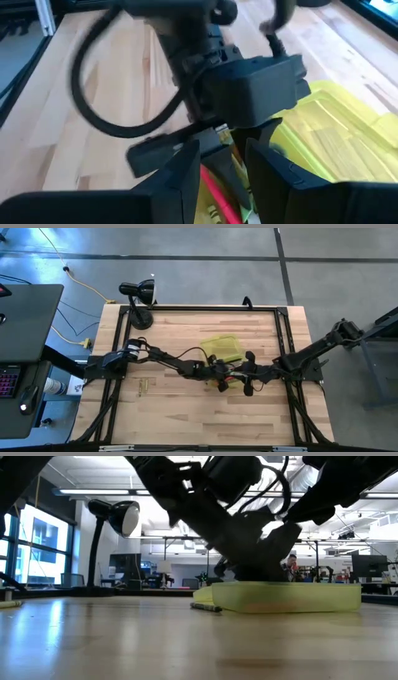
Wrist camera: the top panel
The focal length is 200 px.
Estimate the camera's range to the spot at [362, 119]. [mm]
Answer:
It's roughly 287 mm from the lens.
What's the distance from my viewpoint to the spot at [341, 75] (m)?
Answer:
Approximately 0.347 m.
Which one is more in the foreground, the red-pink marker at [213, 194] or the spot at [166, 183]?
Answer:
I'd say the spot at [166, 183].
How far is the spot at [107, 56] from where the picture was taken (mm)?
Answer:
About 405 mm from the camera.
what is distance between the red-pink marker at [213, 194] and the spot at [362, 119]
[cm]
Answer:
Roughly 23.9 cm in a straight line.
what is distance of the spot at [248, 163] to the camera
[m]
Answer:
That's 0.093 m.
